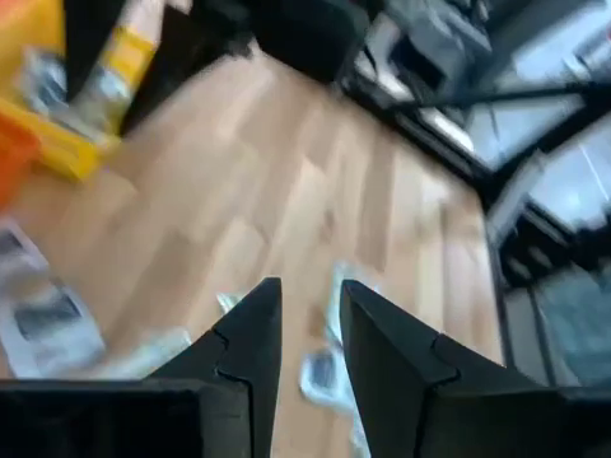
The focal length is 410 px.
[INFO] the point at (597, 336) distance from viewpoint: 208.2 cm.
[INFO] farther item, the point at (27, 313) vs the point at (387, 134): The point at (387, 134).
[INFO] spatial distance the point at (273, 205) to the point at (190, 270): 12.7 cm.
